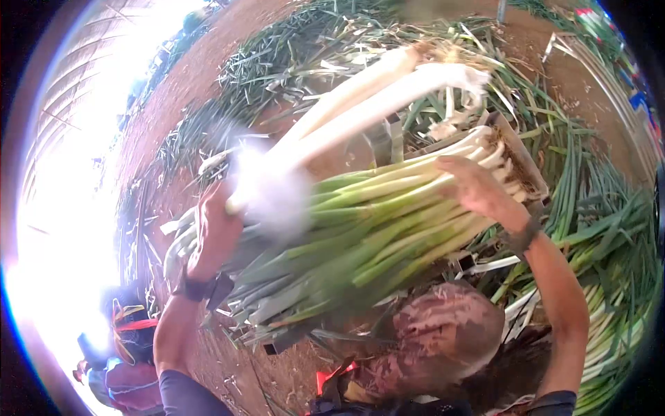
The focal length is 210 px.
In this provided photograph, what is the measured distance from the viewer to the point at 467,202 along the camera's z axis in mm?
313

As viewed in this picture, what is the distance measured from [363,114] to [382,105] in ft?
0.066

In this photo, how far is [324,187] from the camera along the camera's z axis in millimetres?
478

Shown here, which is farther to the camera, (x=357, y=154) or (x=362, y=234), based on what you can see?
(x=357, y=154)

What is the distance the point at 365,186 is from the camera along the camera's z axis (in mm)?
439

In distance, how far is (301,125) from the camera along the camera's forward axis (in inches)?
8.78

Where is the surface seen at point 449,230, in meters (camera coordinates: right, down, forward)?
(0.228, 0.042, 0.439)

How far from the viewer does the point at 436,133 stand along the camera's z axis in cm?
24.8

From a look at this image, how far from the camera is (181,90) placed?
1.896 m

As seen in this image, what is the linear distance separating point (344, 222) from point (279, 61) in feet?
4.372

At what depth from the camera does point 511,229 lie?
255mm

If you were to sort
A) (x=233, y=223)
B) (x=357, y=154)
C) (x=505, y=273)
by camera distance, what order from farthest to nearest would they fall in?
1. (x=357, y=154)
2. (x=505, y=273)
3. (x=233, y=223)

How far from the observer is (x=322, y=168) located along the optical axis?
88.7 cm

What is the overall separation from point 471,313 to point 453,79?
0.901 ft

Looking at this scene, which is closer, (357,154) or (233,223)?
(233,223)

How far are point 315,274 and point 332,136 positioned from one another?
0.281m

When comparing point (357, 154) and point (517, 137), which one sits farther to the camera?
point (357, 154)

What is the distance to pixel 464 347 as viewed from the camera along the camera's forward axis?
200 mm

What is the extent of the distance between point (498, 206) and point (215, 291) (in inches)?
18.61

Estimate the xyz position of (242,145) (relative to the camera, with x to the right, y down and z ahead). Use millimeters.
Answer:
(-596, -374, 1066)

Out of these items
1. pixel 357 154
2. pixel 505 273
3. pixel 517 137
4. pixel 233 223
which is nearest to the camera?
pixel 233 223

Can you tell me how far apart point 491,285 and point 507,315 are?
0.445 feet

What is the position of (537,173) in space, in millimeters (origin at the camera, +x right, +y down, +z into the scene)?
(489, -99, 378)
